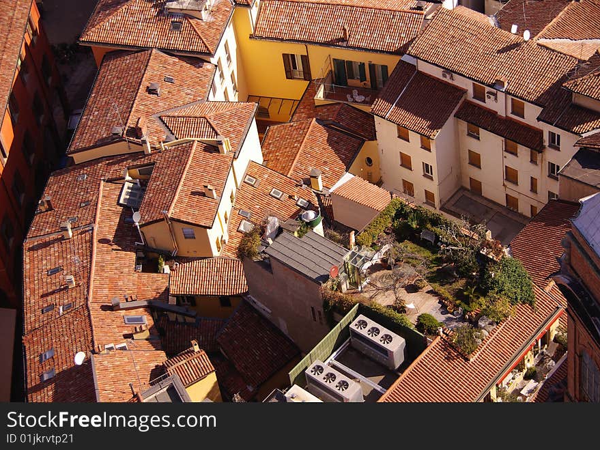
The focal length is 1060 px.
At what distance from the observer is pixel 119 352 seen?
60684mm

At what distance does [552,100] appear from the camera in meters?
65.9

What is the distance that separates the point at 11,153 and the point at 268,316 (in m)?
25.3

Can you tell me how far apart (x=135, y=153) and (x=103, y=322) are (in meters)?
13.4

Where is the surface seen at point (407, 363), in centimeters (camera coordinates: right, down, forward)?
(551, 713, 5435)

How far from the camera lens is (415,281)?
185ft

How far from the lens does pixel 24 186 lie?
78.7m

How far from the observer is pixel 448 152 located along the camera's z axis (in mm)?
71941

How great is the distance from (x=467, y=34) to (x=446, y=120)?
19.7 feet

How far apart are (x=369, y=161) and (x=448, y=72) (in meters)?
9.39

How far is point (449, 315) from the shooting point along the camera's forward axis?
2143 inches

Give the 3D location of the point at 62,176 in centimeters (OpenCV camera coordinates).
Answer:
(-1638, -334, 7281)

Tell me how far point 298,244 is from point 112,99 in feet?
75.6

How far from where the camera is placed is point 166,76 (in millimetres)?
74372

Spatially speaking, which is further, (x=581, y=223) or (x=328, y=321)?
(x=328, y=321)

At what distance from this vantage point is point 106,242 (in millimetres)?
67684

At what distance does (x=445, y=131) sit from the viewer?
70566 millimetres

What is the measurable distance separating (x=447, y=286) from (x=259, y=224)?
49.7ft

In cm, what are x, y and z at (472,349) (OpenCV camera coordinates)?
(867, 629, 5322)
